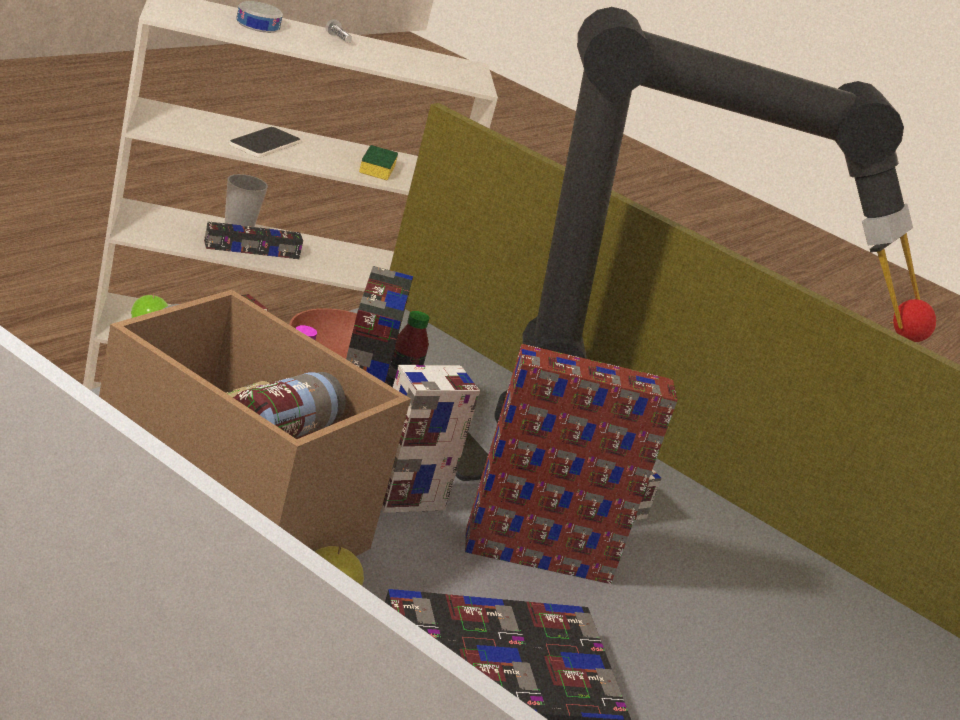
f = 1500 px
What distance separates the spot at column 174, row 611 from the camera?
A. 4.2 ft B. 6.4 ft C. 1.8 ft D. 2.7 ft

A.

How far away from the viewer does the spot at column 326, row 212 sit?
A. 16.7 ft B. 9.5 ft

A.

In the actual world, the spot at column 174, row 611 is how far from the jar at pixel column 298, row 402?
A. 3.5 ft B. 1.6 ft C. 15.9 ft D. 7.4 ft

B.

